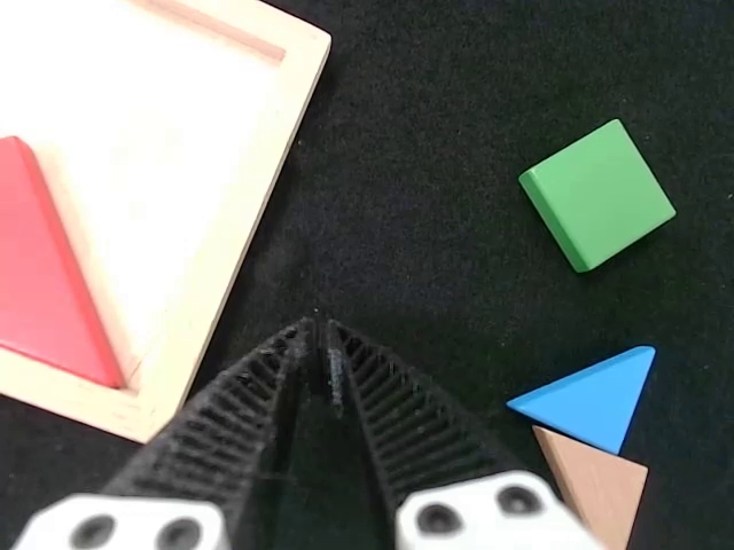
The 3D distance between point <574, 275> and the blue triangle near <591, 395> comes to 3.7 cm.
Between point <603, 335> and point <85, 393>, the object deeper in the scene is point <603, 335>.
The distance from the camera to the blue triangle near <591, 395> is 15.3 cm.
In this photo, of point <184, 272> and point <702, 301>, the one closer to the camera is point <184, 272>.
